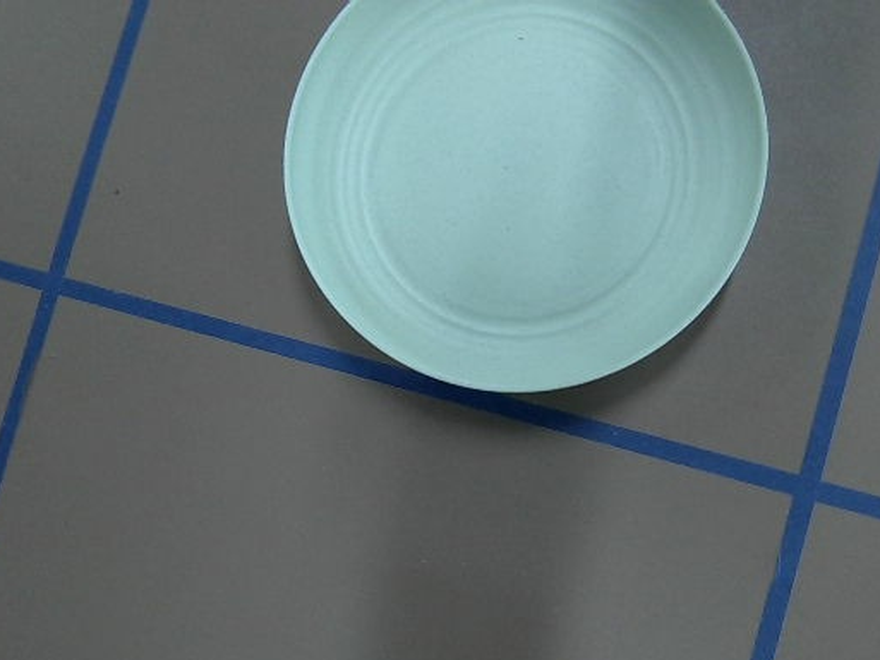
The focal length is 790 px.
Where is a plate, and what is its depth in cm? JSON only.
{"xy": [525, 180], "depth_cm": 40.0}
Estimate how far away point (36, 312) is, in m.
0.436
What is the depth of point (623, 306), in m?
0.385
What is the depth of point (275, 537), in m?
0.410
